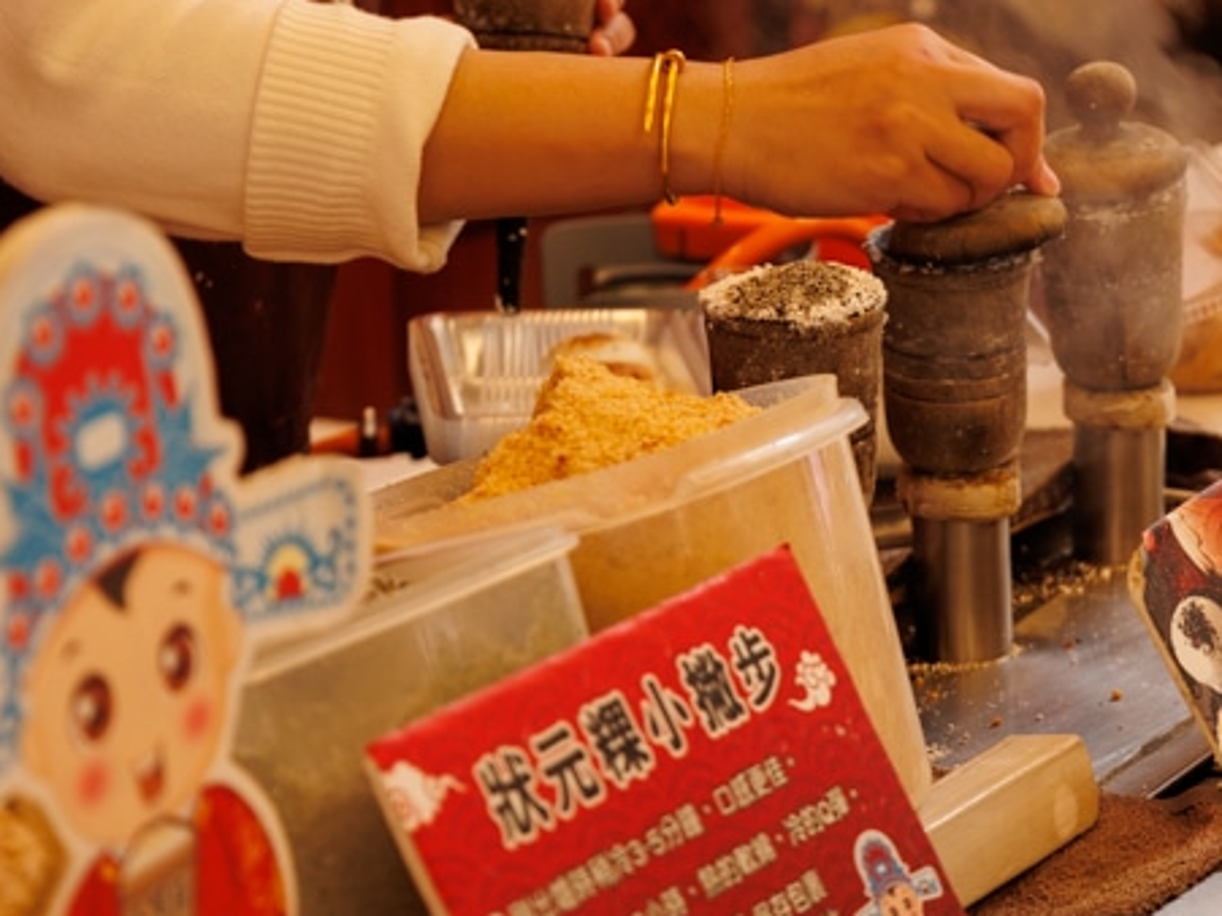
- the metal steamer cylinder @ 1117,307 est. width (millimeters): 49
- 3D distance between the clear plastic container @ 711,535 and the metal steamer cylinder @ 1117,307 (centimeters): 34.5
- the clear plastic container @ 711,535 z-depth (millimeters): 1027
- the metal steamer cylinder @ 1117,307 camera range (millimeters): 1333
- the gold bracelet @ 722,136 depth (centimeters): 117.8
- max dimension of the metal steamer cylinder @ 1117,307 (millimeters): 189
